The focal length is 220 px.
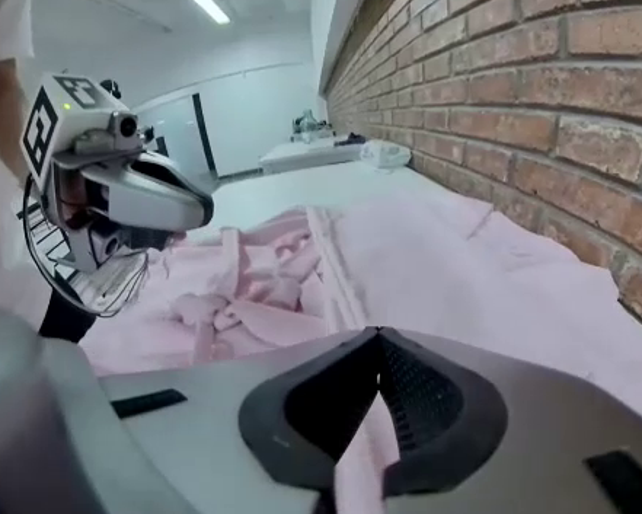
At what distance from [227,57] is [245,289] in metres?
5.176

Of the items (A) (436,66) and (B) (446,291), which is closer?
(B) (446,291)

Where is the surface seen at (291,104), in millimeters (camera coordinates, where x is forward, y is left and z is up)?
(3820, 718, 2959)

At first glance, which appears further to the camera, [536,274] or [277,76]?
[277,76]

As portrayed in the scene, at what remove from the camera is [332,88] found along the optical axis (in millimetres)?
2225

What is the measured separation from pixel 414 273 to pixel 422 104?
18.47 inches

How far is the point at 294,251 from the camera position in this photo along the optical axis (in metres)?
0.276

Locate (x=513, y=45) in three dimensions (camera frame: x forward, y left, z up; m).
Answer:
(0.133, -0.232, 0.273)

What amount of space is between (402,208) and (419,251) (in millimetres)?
111

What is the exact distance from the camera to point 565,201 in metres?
0.148

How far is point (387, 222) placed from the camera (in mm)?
286

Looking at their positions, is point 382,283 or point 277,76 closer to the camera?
point 382,283

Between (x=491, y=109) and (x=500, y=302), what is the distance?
0.295 meters

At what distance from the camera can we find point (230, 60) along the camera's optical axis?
3.303 m

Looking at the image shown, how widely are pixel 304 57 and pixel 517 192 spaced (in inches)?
191.69

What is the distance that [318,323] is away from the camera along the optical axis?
17.9 cm

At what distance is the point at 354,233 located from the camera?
0.272 metres

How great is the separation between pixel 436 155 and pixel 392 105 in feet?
1.086

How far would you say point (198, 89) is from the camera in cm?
358.2

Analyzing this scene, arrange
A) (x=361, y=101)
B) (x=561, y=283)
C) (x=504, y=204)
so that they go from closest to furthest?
(x=561, y=283), (x=504, y=204), (x=361, y=101)

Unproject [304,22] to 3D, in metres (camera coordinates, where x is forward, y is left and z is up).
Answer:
(2.904, 0.622, 4.343)

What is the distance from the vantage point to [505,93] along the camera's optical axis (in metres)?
0.181

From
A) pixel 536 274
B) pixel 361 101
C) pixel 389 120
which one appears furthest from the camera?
pixel 361 101
